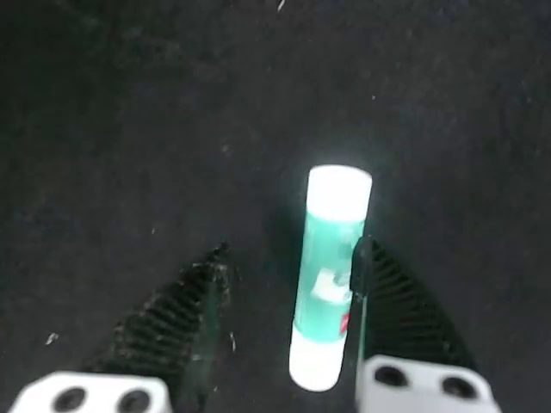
1. Can you tell how far the spot at (399, 237) is from the camera (cm)?
14.6cm
2. From the camera, how far is the spot at (103, 114) (cm)?
12.3cm
3. From this vantage point, how far off is the spot at (479, 25) (cm)?
12.1cm
4. delta depth the spot at (416, 199) vs the spot at (327, 27) (cm)?
2.2cm
